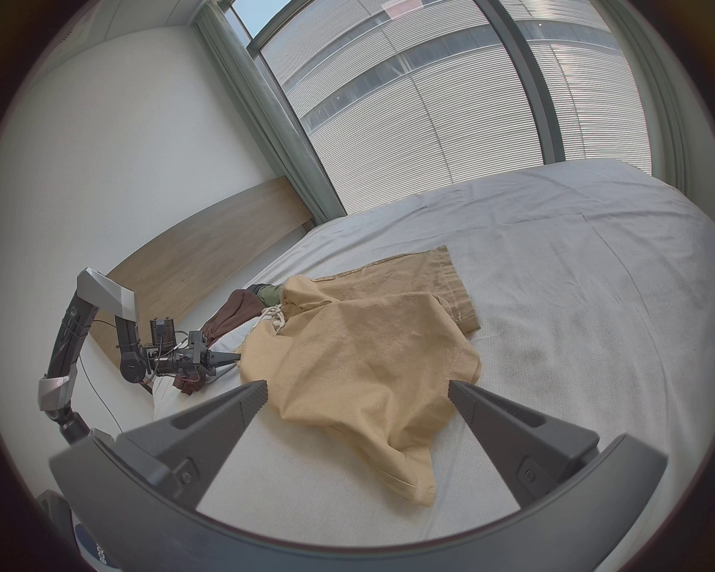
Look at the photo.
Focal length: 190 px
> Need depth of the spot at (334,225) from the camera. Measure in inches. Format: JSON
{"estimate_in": 46.6}
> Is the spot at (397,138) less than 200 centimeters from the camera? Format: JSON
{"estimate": true}
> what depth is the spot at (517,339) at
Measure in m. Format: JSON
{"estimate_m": 0.167}
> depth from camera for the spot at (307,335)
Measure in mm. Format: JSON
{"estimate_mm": 252}
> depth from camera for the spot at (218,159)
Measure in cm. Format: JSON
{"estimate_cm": 94.3}
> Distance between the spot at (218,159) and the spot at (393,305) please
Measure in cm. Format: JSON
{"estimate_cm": 145.6}
